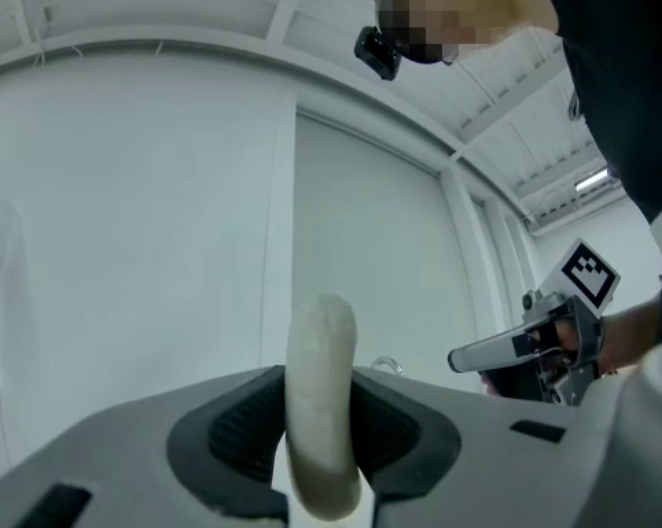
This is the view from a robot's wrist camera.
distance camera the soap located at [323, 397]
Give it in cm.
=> 8.7
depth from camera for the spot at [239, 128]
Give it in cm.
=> 79.2
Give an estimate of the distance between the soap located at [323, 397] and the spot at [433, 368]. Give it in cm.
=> 127.3
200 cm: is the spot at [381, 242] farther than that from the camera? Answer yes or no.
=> No
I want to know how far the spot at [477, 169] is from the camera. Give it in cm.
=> 195.1
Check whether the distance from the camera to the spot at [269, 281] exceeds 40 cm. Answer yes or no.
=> Yes
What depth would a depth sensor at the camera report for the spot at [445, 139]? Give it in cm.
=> 156.4
